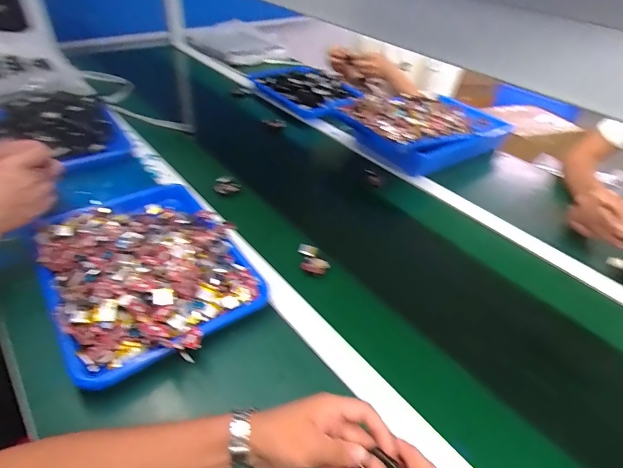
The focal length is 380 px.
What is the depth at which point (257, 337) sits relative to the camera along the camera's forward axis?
49.7cm

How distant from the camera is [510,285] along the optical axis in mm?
740

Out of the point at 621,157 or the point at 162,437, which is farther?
the point at 621,157

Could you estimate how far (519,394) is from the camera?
2.421ft

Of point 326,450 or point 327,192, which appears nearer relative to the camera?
point 326,450

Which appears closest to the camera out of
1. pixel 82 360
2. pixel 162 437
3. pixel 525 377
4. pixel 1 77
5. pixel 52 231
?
pixel 162 437

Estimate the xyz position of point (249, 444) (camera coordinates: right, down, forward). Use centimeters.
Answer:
(-5.7, 19.2, 34.9)

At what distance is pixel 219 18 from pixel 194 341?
1663 mm

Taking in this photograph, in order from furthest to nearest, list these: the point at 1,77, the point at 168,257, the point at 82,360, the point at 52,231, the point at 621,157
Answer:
the point at 621,157, the point at 1,77, the point at 52,231, the point at 168,257, the point at 82,360

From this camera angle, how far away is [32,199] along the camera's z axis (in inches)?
19.88

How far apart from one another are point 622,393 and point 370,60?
3.032 ft

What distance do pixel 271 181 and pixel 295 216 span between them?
112 millimetres

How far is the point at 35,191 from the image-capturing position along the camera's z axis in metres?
0.500

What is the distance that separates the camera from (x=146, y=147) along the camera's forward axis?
84.2cm

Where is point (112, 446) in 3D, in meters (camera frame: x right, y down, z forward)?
(-0.176, 0.188, 0.338)

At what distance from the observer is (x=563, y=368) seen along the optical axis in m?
0.709

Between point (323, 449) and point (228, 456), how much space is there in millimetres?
88

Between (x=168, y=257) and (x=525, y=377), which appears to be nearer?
(x=168, y=257)

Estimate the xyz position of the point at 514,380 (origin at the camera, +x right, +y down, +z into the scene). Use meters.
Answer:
(0.397, 0.285, 0.744)

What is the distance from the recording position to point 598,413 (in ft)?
2.188

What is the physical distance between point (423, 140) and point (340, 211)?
0.334 meters

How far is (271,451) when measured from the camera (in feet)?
1.138

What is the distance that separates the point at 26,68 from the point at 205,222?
26.50 inches
